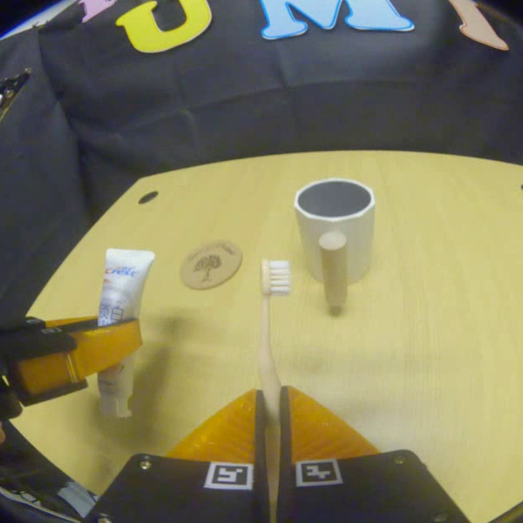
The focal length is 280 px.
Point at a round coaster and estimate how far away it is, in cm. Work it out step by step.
Location: (213, 261)
Edges: (182, 279), (240, 250)
Size in the image = √((240 - 182)² + (279 - 250)²) = 65 px
True size ≈ 7.4 cm
Distance from the camera = focal length · true size / size in the image = 280 · 7.4 / 65 = 31.9 cm
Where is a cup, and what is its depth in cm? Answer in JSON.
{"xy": [333, 200], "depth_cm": 24.0}
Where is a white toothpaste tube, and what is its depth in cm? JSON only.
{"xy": [120, 286], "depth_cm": 16.7}
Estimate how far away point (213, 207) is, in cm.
41.1
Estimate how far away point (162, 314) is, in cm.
26.9
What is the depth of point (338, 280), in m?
0.18
